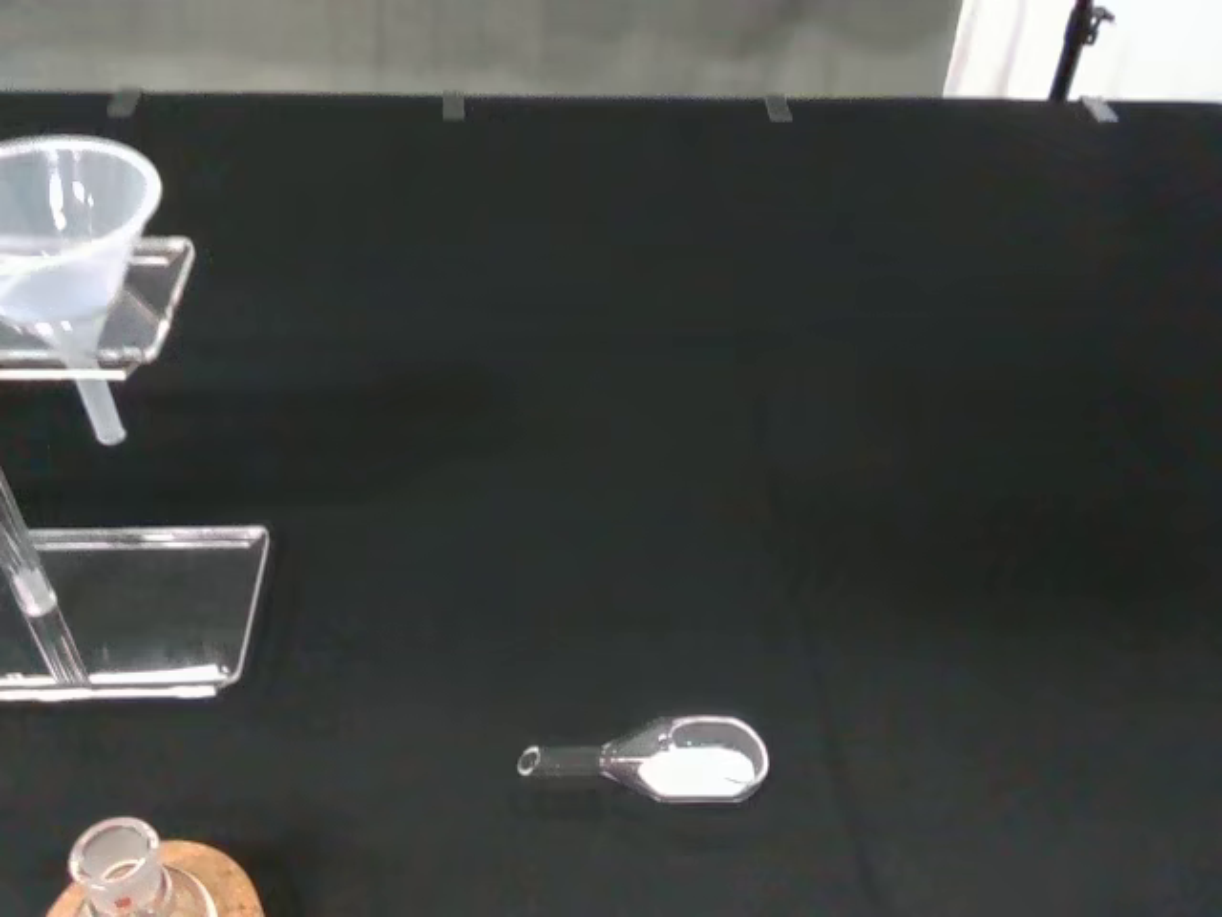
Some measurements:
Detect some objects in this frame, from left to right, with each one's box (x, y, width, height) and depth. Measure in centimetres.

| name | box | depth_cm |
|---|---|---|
| plastic funnel | [0, 136, 162, 309] | 43.5 |
| clear acrylic stand | [0, 237, 269, 464] | 55.5 |
| glass flask | [69, 818, 152, 99] | 39.1 |
| glass flask | [517, 714, 252, 90] | 50.6 |

